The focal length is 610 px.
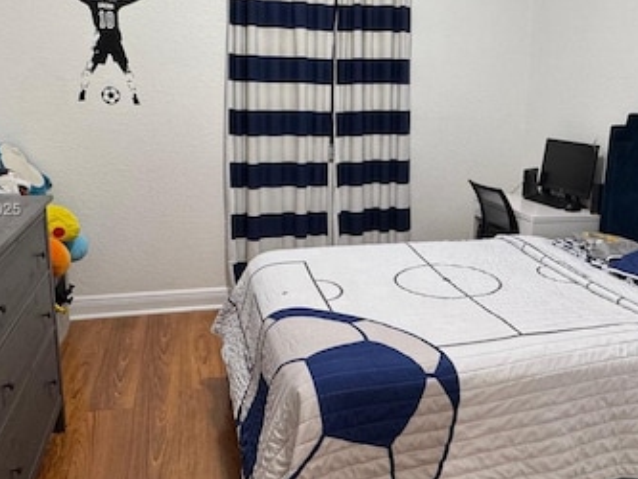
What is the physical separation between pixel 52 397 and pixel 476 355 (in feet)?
5.07

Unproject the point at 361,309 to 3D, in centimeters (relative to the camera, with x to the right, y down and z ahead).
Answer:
(14, 22, 198)

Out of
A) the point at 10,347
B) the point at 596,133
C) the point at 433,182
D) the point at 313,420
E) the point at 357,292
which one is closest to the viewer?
the point at 313,420

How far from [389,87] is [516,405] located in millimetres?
2504

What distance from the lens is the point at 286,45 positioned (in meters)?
3.54

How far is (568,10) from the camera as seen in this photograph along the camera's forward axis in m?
3.43

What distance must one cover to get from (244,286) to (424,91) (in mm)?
1984

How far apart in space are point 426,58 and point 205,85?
1349mm

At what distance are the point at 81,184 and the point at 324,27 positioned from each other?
1.63m

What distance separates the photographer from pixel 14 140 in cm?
347

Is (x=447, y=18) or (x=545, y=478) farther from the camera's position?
(x=447, y=18)

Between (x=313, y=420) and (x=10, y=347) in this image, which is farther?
(x=10, y=347)

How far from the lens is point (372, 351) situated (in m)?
1.67

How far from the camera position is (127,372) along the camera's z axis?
9.93 feet

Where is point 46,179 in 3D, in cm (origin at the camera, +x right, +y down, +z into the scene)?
(-142, -33, 342)

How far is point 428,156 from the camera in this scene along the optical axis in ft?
12.9

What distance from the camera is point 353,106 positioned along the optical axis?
3686mm

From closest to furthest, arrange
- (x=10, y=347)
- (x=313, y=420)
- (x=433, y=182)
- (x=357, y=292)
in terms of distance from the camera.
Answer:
(x=313, y=420) → (x=10, y=347) → (x=357, y=292) → (x=433, y=182)

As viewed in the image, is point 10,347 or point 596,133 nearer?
point 10,347

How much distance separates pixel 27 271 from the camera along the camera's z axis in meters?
2.01

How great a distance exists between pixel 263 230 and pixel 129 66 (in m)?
1.18

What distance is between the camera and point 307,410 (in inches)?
59.5

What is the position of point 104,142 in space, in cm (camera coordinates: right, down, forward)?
(-118, -54, 356)
